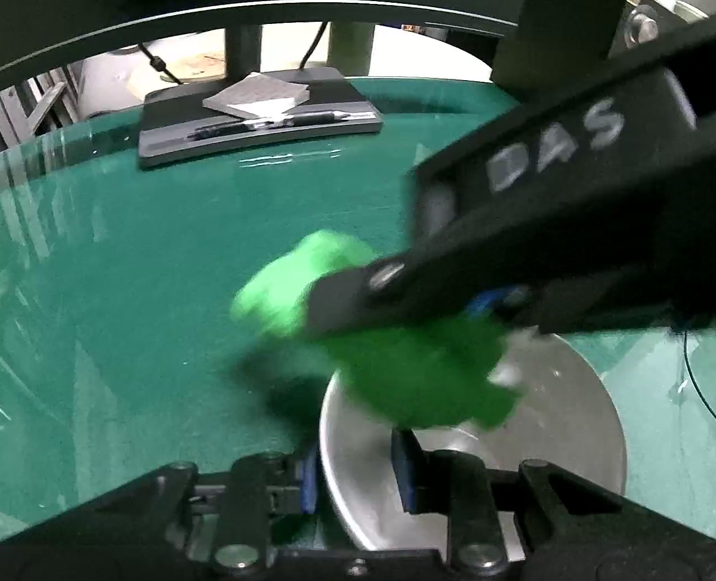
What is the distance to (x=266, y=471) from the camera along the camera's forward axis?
95 millimetres

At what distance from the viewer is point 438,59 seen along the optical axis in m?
0.78

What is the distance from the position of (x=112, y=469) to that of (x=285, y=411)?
0.09 m

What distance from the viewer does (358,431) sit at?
0.455ft

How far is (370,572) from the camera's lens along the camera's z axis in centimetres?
5.3

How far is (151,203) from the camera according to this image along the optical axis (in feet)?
0.93

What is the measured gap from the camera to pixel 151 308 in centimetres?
21.7

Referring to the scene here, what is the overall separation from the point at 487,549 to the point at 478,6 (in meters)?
0.45

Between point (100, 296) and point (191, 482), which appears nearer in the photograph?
point (191, 482)

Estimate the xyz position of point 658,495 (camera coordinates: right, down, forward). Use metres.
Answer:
(0.165, 0.106, 0.160)

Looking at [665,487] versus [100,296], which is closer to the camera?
[665,487]

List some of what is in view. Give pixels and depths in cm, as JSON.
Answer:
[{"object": "cloth", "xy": [409, 365], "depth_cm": 10.5}, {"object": "shallow metal bowl", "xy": [565, 421], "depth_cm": 13.6}, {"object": "speaker", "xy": [576, 20], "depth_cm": 37.3}]

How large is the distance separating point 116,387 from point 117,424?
0.02 m

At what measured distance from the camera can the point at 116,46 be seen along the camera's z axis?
0.841ft

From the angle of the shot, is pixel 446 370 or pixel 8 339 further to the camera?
pixel 8 339

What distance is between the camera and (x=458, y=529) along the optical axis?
6.4 cm

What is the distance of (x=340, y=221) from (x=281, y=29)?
0.82m

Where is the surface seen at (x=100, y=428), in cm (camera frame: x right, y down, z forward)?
(-12.6, 6.4, 16.5)
